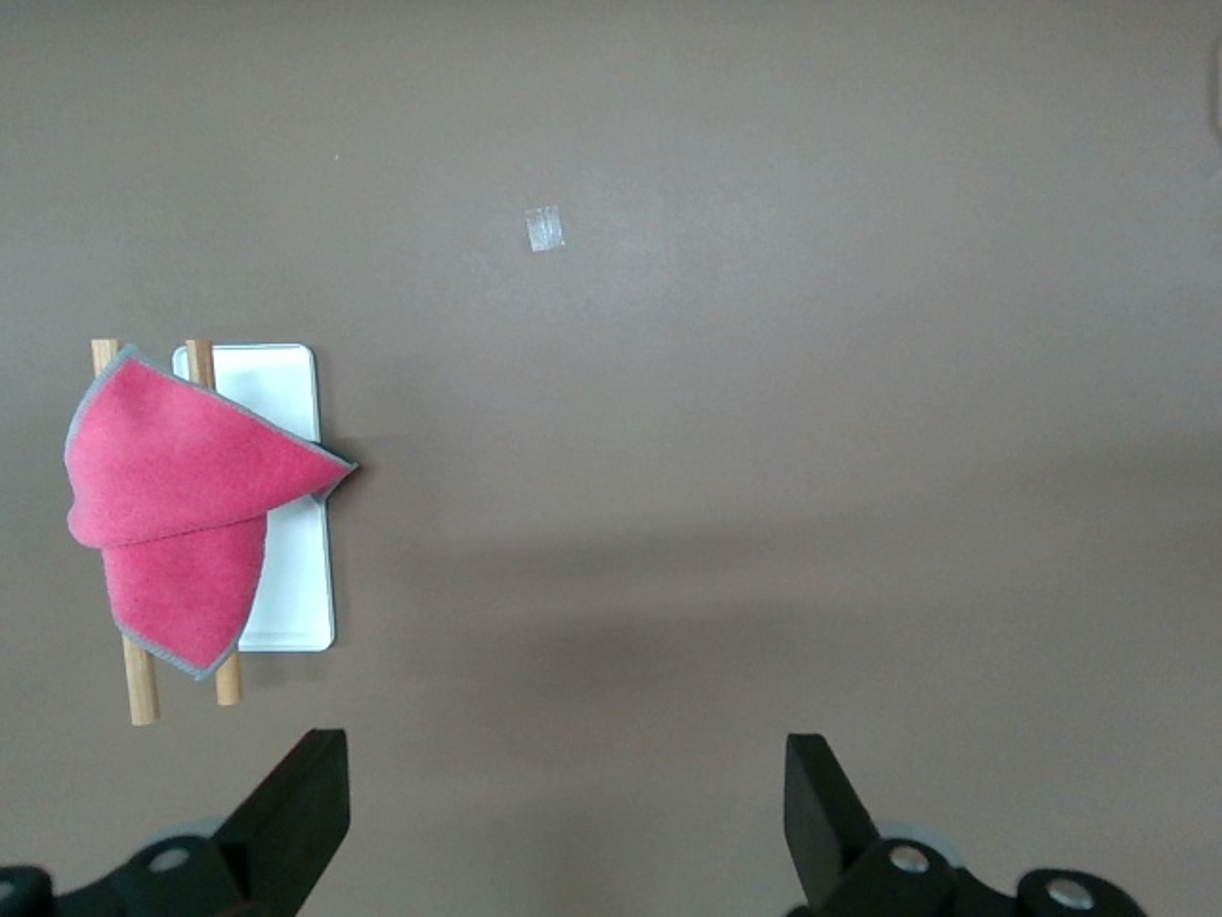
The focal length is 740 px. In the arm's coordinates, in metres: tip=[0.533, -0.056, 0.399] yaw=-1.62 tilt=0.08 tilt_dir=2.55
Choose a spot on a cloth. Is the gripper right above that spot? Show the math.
Cloth: pixel (180, 476)
Going straight down, the gripper lands at: (626, 464)
Offset right in the picture ~ -0.267 m
Offset up in the picture ~ 0.016 m
Picture right, in the arm's axes = (cos(yaw), sin(yaw)) = (cos(-1.62), sin(-1.62)) = (-0.049, -0.999)
Picture up, in the arm's axes = (-sin(yaw), cos(yaw)) = (0.999, -0.049)
Move = offset right * picture right + offset up * picture up = -0.267 * (-0.049, -0.999) + 0.016 * (0.999, -0.049) = (0.029, 0.266) m
Target = tip + move = (0.533, -0.056) + (0.029, 0.266) = (0.562, 0.210) m
Distance to move = sqrt(0.029**2 + 0.266**2) = 0.268 m
Lined up (within 0.02 m)? 0.268 >= 0.02, so no
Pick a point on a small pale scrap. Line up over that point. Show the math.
Small pale scrap: pixel (545, 228)
Going straight down, the gripper lands at: (626, 464)
Offset right in the picture ~ -0.057 m
Offset up in the picture ~ 0.175 m
Picture right, in the arm's axes = (cos(yaw), sin(yaw)) = (cos(-1.62), sin(-1.62)) = (-0.049, -0.999)
Picture up, in the arm's axes = (-sin(yaw), cos(yaw)) = (0.999, -0.049)
Move = offset right * picture right + offset up * picture up = -0.057 * (-0.049, -0.999) + 0.175 * (0.999, -0.049) = (0.178, 0.048) m
Target = tip + move = (0.533, -0.056) + (0.178, 0.048) = (0.711, -0.008) m
Distance to move = sqrt(0.178**2 + 0.048**2) = 0.184 m
Lined up already (within 0.02 m)? 0.184 >= 0.02, so no
